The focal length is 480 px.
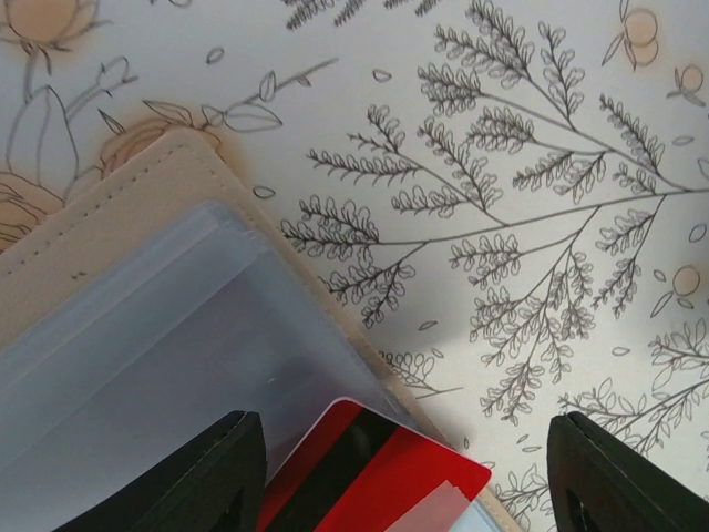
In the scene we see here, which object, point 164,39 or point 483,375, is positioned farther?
point 483,375

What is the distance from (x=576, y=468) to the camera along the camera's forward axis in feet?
0.250

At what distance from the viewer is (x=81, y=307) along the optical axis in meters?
0.109

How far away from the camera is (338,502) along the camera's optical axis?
0.105 metres

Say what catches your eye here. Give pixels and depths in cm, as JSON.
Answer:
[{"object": "flat tan-beige card holder", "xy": [94, 255], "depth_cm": 10.8}]

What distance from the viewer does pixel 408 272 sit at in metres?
0.117

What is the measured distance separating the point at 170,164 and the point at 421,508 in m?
0.095

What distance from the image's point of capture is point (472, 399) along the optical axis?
0.125m

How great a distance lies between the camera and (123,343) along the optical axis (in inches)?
4.38

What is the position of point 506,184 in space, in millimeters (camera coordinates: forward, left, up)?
(116, -38, 20)

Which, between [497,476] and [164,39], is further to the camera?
[497,476]

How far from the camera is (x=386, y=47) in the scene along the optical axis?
0.107m

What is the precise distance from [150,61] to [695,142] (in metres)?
0.136

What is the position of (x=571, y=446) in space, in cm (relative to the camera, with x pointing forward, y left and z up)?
(7.8, -3.7, -3.1)

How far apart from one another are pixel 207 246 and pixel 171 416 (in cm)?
4.1

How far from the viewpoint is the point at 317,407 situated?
119 mm

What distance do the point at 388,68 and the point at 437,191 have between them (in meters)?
0.030
